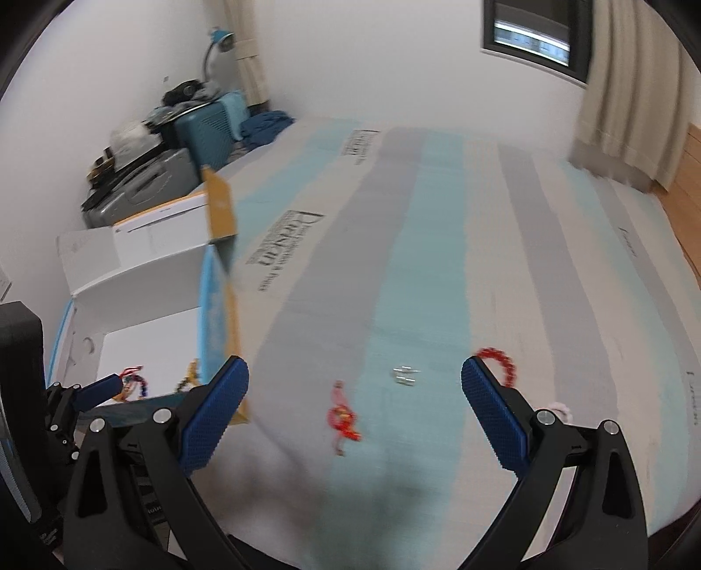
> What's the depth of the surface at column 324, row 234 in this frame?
about 566mm
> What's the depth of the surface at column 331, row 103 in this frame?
about 1024mm
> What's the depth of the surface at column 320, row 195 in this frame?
about 690mm
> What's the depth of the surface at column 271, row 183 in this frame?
about 755mm
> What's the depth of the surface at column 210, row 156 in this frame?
about 884mm
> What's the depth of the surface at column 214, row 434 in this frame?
about 74mm
